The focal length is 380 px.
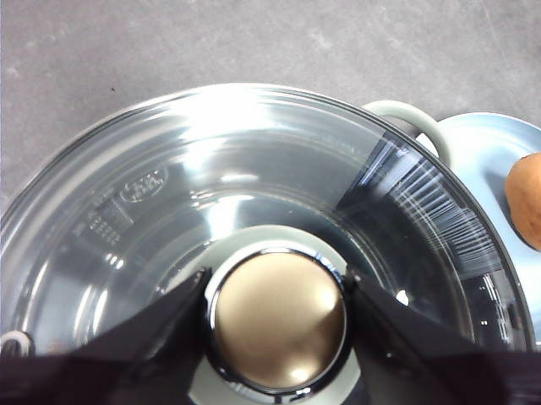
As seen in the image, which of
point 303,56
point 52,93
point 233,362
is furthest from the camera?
point 303,56

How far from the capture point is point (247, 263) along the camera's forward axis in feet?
0.358

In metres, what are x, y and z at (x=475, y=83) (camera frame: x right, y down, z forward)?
(0.202, -0.122, 0.393)

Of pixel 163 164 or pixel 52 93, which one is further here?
pixel 52 93

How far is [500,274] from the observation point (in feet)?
0.549

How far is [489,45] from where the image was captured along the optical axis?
1.353 ft

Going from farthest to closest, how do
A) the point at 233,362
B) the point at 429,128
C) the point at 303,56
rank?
1. the point at 303,56
2. the point at 429,128
3. the point at 233,362

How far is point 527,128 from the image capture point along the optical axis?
364 millimetres

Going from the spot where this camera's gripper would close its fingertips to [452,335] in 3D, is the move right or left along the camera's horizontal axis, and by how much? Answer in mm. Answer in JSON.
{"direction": "right", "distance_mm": 39}

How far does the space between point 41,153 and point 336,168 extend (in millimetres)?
261

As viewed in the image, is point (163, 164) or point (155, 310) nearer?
point (155, 310)

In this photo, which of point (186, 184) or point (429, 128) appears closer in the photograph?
point (186, 184)

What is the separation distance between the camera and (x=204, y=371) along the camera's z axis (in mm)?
112

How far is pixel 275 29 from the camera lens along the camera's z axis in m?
0.386

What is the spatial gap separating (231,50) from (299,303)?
0.321 m

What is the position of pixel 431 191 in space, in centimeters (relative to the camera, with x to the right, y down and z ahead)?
(6.9, -0.5, 17.2)

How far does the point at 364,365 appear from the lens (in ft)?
0.376

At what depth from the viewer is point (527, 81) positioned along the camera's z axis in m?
0.402

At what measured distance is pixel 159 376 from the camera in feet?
0.301

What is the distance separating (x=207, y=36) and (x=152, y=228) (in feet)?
0.872

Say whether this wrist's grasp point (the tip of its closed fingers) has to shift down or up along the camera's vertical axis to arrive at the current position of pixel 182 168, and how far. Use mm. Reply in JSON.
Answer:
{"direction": "up", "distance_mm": 42}

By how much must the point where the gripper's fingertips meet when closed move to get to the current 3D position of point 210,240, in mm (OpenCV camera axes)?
(-30, -10, 38)

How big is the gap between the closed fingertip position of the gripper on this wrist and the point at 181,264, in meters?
0.057

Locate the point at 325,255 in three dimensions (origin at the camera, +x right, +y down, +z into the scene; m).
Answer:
(0.015, 0.016, 0.119)

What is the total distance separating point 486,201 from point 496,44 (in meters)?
0.192

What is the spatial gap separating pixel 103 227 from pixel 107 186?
0.059 ft

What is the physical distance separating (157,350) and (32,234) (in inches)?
3.58
